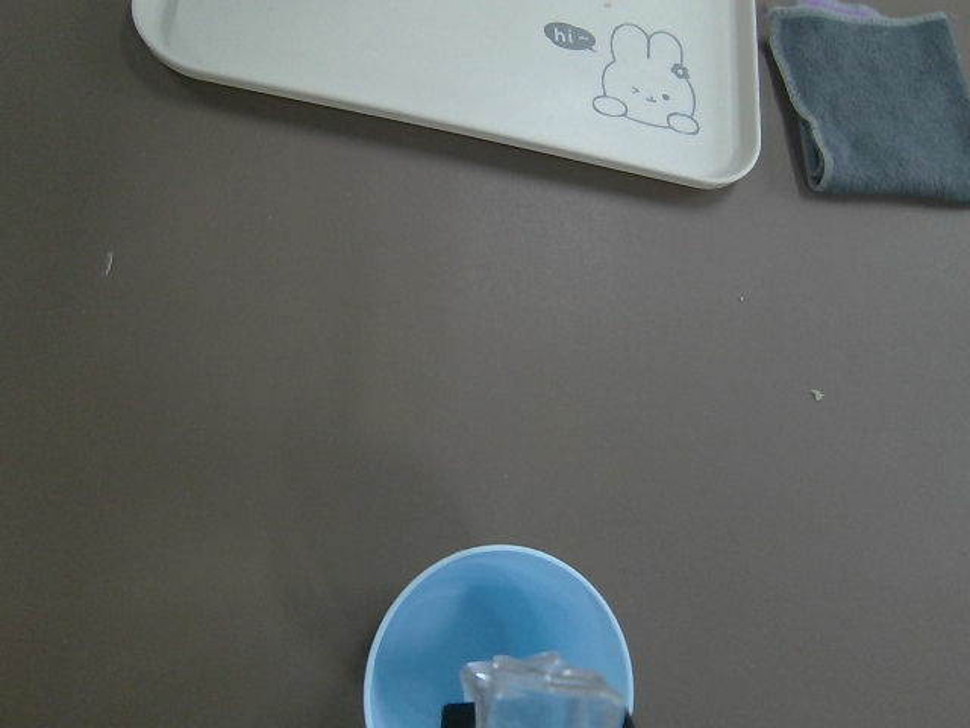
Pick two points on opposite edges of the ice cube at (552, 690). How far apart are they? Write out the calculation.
Real span ≈ 3.3 cm
Edges: (464, 690), (614, 690)
Span in pixels = 614 − 464 = 150 px
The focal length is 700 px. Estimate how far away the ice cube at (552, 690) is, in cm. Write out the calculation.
Depth = focal length × real span ÷ span in pixels = 700 × 3.3 ÷ 150 = 15.4 cm
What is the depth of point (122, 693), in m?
0.241
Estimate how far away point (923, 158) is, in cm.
39.2
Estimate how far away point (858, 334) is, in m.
0.359
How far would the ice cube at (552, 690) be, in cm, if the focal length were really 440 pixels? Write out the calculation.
Depth = focal length × real span ÷ span in pixels = 440 × 3.3 ÷ 150 = 9.7 cm
